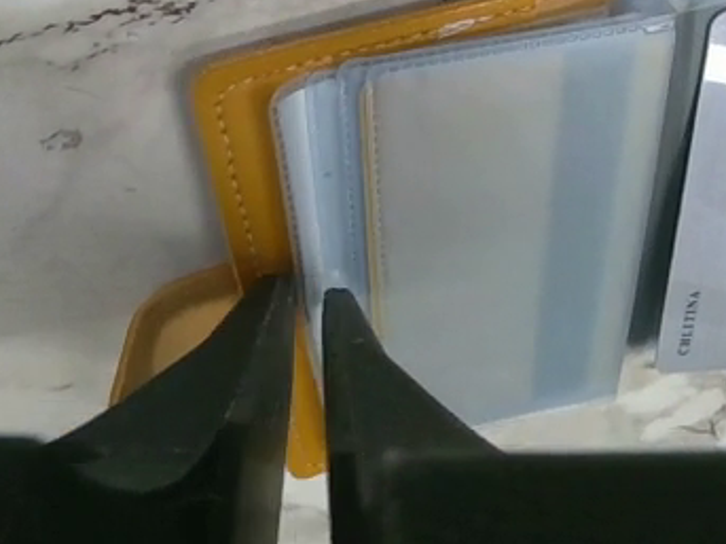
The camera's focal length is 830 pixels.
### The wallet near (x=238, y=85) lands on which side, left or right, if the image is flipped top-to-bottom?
left

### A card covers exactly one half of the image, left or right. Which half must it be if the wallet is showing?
right

